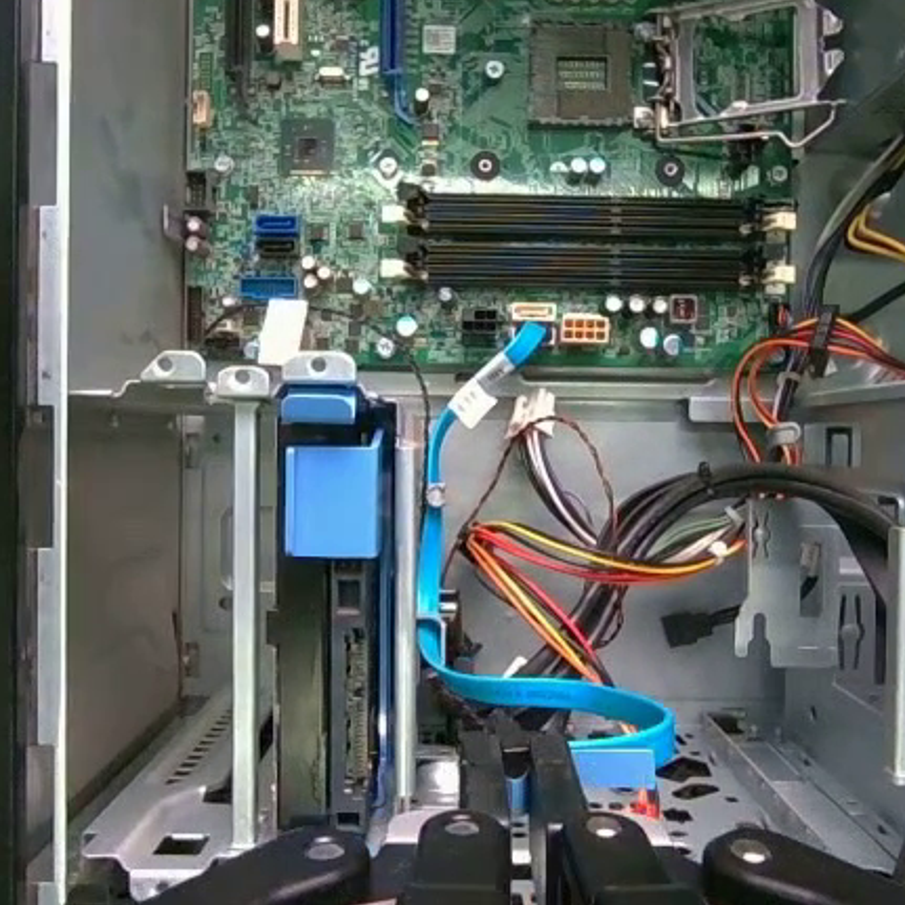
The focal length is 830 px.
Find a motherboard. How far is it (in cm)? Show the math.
Position in the image: (431, 156)
Edge pixels: (189, 145), (791, 155)
Size in pixels = sqrt((791 - 189)^2 + (155 - 145)^2) = 602 px
True size: about 24.2 cm
Distance = focal length * true size / size in pixels = 830 * 24.2 / 602 = 33.4 cm
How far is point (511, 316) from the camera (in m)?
0.328
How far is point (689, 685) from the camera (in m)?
0.353
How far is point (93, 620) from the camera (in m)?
0.251
